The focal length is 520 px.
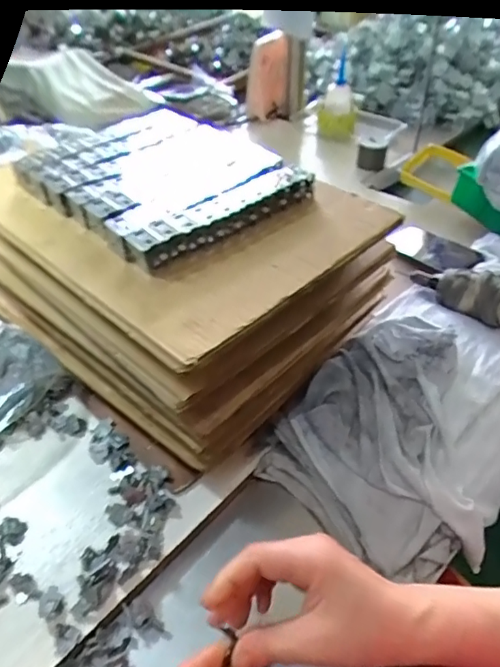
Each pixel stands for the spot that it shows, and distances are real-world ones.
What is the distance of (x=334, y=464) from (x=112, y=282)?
0.941 ft

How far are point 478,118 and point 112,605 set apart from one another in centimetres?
139.4

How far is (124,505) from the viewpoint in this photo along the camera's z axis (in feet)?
1.695

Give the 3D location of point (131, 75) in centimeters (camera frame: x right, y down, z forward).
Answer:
(-33.0, -71.7, 144.2)

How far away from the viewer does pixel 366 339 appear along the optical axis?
1.971ft

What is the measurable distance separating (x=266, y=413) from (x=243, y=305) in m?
0.145

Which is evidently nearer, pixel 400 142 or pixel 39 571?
pixel 39 571

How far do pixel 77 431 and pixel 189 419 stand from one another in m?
0.200

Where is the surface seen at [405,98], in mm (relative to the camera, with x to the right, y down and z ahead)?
(374, -564, 1246)

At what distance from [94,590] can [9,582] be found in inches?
3.45

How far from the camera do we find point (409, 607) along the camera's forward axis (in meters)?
0.330

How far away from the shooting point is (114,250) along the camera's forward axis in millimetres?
511

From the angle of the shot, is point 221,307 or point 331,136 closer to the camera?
point 221,307

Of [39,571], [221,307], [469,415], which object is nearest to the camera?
[221,307]

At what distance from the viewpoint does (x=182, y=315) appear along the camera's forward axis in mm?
441

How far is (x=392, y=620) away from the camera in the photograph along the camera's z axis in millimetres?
326

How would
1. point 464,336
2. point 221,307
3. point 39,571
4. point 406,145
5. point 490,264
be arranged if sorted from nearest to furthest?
point 221,307 → point 39,571 → point 464,336 → point 490,264 → point 406,145

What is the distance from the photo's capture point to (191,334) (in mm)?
424

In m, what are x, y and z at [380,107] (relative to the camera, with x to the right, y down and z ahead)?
(0.322, -0.558, 1.281)

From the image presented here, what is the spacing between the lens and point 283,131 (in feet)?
3.977

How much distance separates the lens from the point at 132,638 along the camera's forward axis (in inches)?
17.80

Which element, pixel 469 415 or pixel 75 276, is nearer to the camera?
pixel 75 276

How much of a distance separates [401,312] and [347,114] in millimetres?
677
